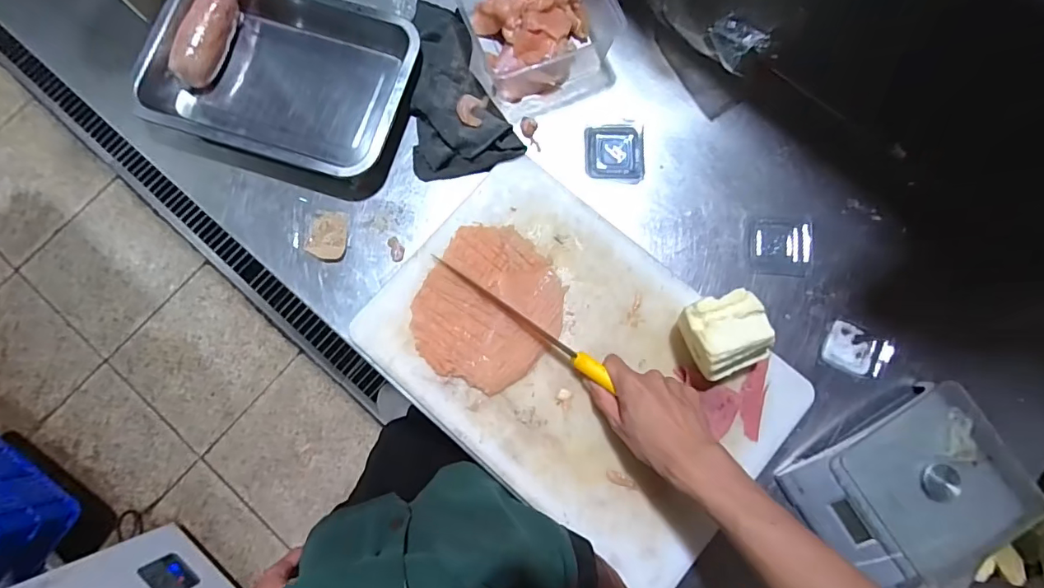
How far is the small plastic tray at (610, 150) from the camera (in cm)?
58.5
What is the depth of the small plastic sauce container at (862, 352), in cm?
54.0
